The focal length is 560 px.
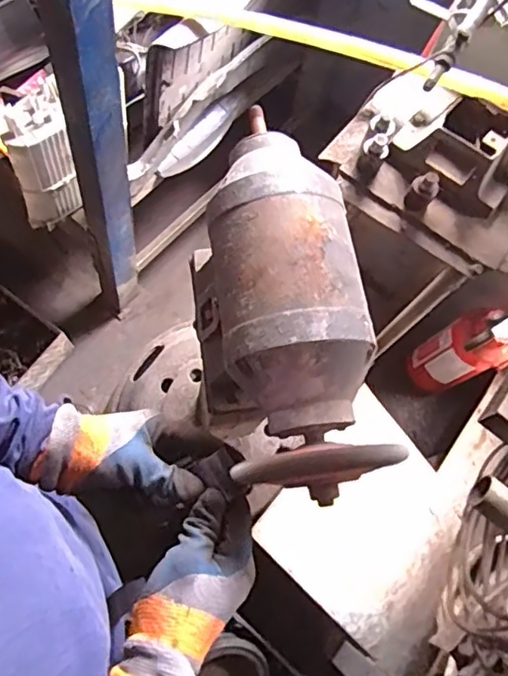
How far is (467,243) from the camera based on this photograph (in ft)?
2.730

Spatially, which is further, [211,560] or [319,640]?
[319,640]

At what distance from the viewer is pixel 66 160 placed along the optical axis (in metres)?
1.092

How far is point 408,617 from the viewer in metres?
1.357

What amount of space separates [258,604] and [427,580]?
0.400m

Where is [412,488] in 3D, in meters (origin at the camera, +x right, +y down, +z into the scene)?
(0.354, 0.326, 1.375)

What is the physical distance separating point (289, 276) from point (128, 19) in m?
1.085

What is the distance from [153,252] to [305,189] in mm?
1113

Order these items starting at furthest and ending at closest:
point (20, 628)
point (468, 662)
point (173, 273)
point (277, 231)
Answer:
point (173, 273) > point (468, 662) > point (277, 231) > point (20, 628)

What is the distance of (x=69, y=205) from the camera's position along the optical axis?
1.240m

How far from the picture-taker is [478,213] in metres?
0.845

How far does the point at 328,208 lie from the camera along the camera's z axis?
46.7 centimetres

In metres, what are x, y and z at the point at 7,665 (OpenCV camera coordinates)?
(-0.135, 0.172, 0.317)

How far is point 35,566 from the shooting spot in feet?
1.173

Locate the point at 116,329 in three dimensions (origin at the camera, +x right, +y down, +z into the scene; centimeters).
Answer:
(-40.2, -3.9, 158.9)

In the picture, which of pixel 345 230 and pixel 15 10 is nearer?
pixel 345 230

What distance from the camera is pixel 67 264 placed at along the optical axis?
5.407ft

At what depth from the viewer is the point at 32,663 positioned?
33.3 cm

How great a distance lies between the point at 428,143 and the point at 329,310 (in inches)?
20.21

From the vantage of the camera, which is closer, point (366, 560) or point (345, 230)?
point (345, 230)

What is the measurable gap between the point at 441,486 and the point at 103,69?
3.826 ft

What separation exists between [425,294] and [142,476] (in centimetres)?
69.1

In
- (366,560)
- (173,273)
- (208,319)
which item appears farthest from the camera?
(173,273)
